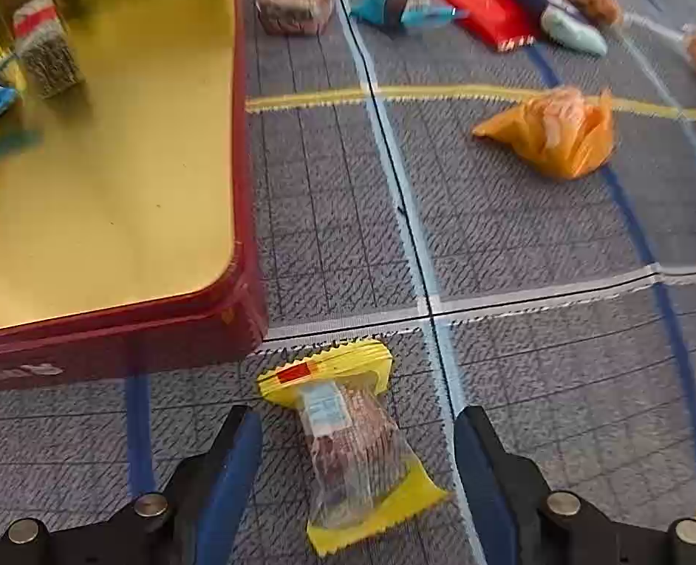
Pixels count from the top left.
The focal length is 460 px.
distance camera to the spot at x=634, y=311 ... 164 millimeters
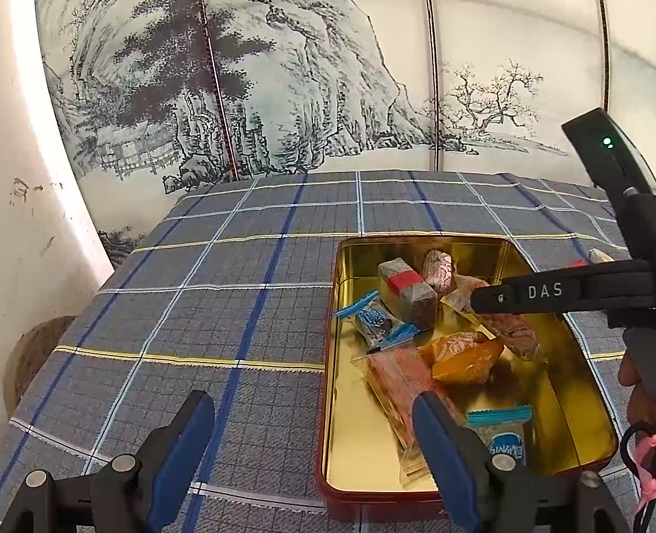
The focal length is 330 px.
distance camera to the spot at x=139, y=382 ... 245 millimeters
